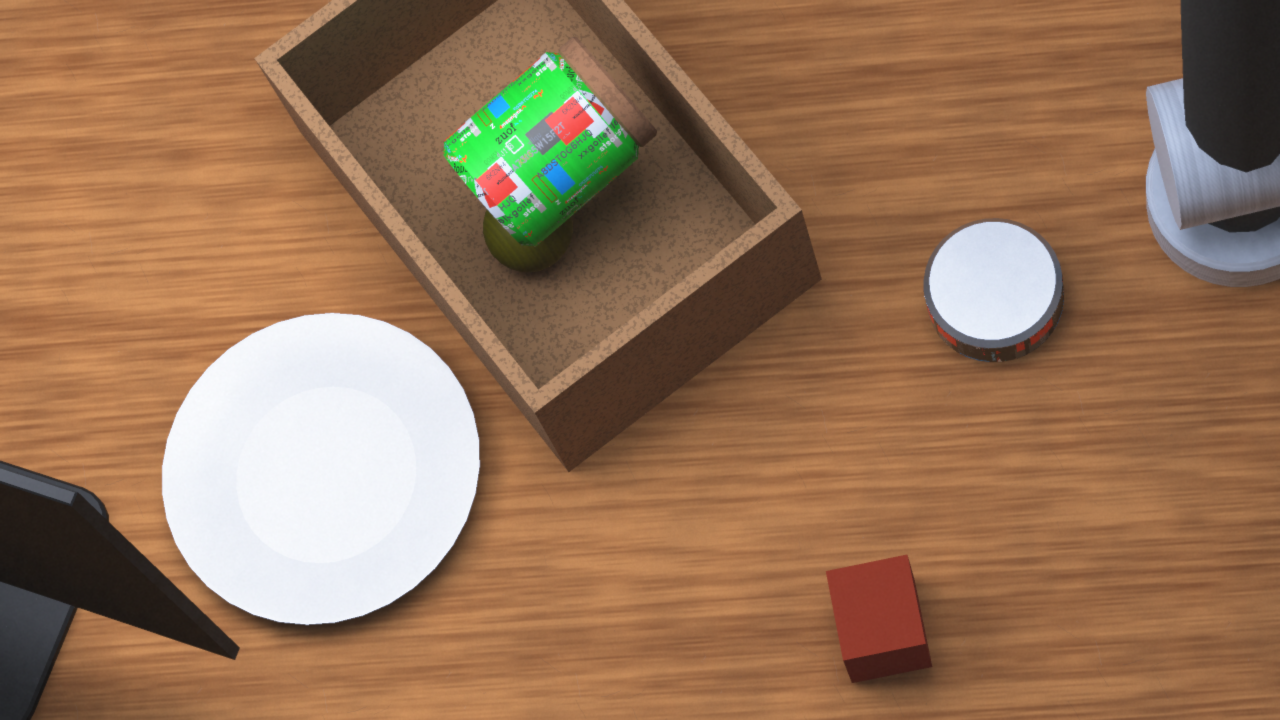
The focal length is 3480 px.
Depth of the block at pixel [878, 619] from the viewer?
Around 2.05 metres.
Camera-to-jar at pixel [548, 142] range?
Around 2.08 metres.
Could you estimate how far the can at pixel [994, 290] is from the camera?
Around 2.13 metres.
Give me the range from the camera to the plate at pixel [320, 468].
Around 2.19 metres.
